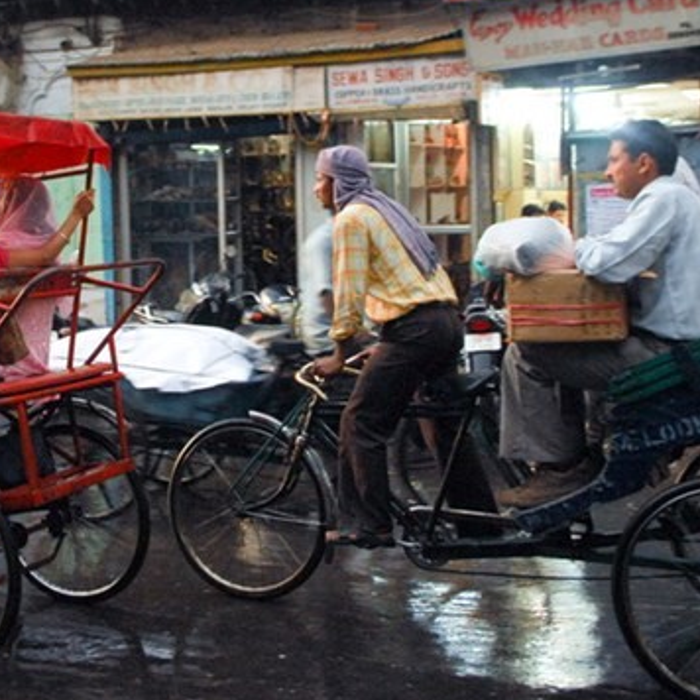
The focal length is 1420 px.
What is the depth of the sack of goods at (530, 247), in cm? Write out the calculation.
Opposite edges: (475, 249), (575, 243)
Physical size ~ 35.6 cm
Size in pixels = sqrt((575 - 475)**2 + (249 - 243)**2) = 100 px
Distance from the camera = focal length * physical size / size in pixels = 1420 * 35.6 / 100 = 505.5 cm
